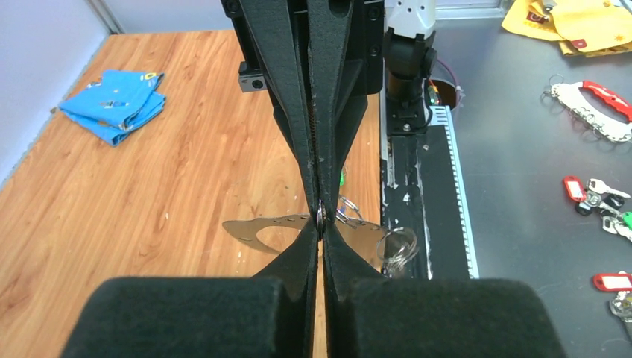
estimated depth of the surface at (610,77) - 61.0 cm
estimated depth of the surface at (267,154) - 58.7 cm
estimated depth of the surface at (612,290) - 41.0 cm
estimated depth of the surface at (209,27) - 86.7 cm
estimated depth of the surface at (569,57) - 64.8 cm
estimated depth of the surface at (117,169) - 60.2 cm
